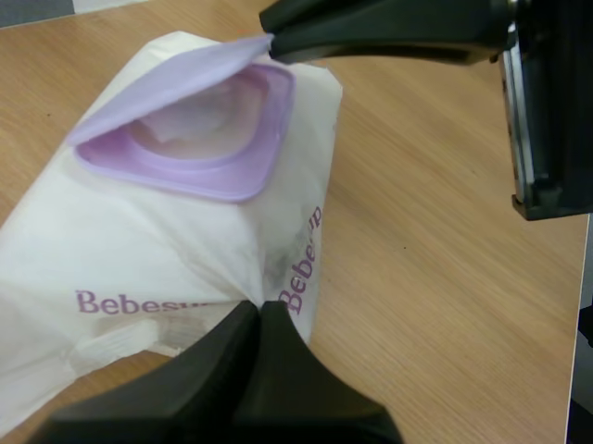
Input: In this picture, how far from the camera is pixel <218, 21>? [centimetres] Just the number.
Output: 33
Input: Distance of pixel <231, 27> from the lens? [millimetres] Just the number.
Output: 330
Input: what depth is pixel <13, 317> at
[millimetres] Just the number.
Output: 107
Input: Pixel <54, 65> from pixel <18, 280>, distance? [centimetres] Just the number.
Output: 19
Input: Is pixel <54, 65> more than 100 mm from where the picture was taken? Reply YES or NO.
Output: YES
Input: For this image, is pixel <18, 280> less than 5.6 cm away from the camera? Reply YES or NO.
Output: NO
